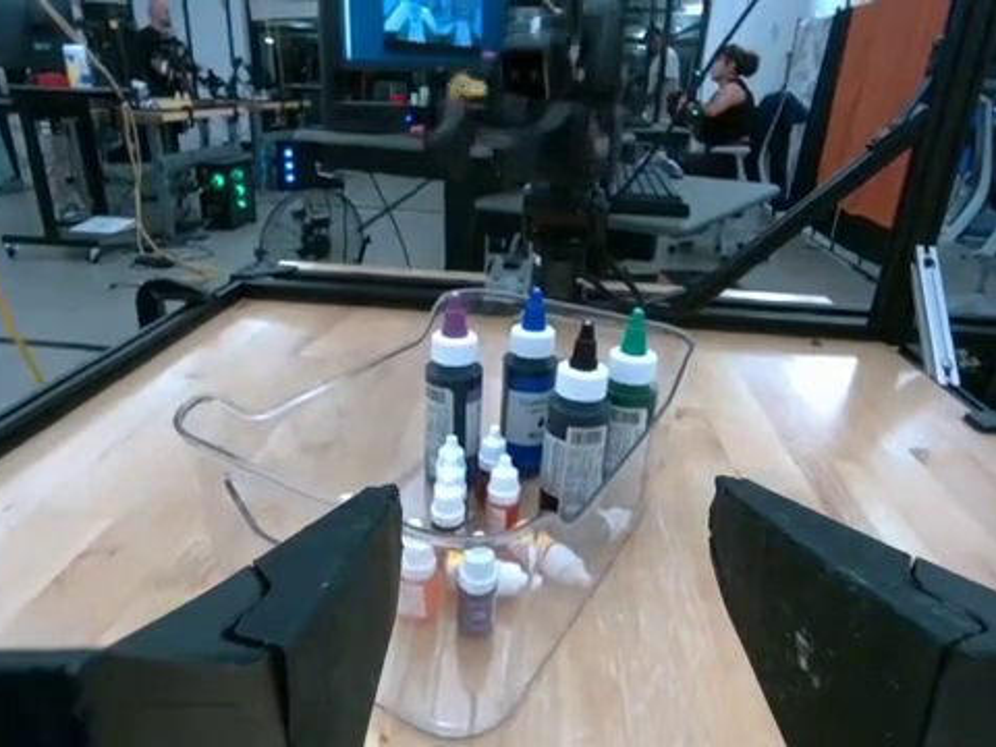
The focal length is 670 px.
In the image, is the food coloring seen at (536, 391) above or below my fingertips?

above

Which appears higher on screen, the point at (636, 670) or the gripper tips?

the gripper tips

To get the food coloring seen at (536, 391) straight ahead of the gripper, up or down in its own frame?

down

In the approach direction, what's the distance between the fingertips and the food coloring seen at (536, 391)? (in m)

0.243

